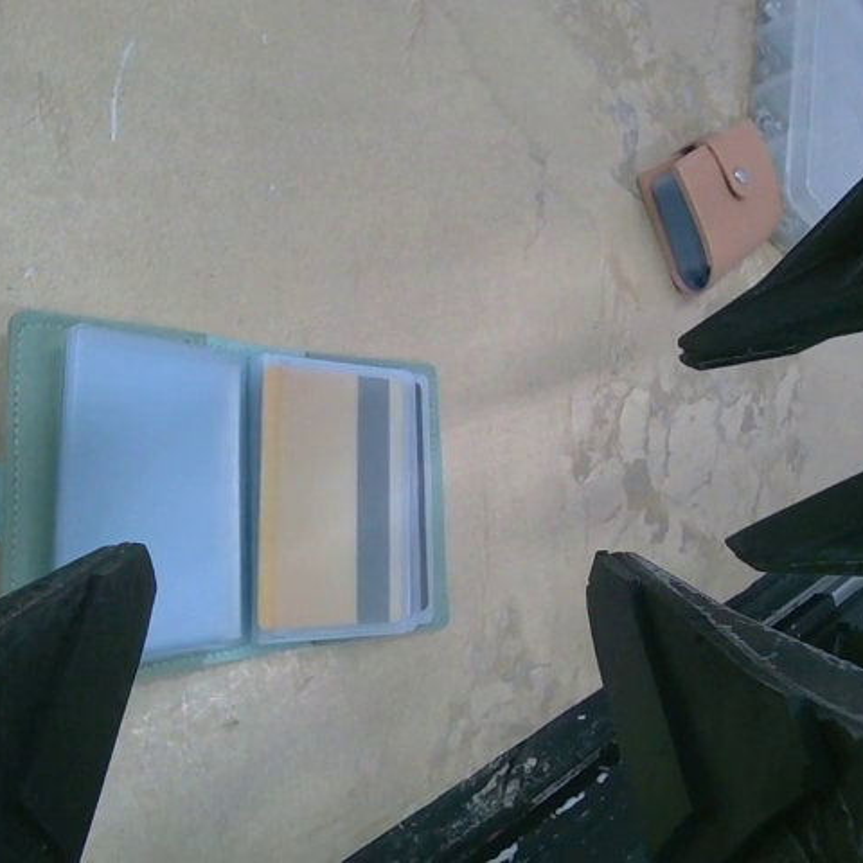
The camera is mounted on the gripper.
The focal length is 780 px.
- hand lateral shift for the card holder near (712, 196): 17.6 cm right.
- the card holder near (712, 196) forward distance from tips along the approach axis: 30.2 cm.
